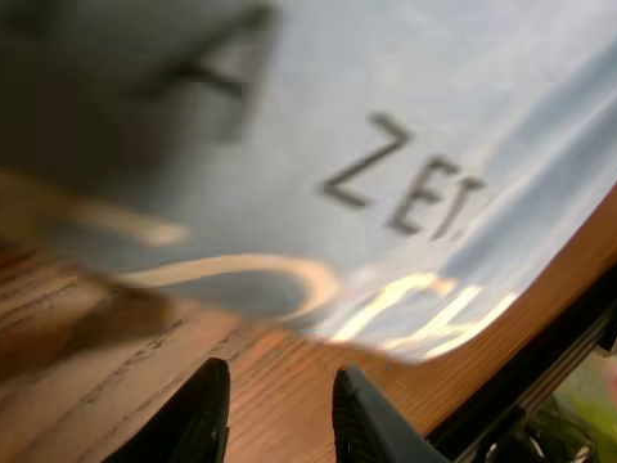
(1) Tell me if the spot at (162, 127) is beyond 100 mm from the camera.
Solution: Nope.
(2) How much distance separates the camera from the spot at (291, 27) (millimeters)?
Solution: Roughly 85 mm.
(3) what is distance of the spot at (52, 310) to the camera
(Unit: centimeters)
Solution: Roughly 8.1 cm.
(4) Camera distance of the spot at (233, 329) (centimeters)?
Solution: Roughly 11.6 cm.
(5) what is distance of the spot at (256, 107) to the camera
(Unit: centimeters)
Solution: Roughly 8.9 cm.
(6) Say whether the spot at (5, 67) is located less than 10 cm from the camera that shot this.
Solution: Yep.
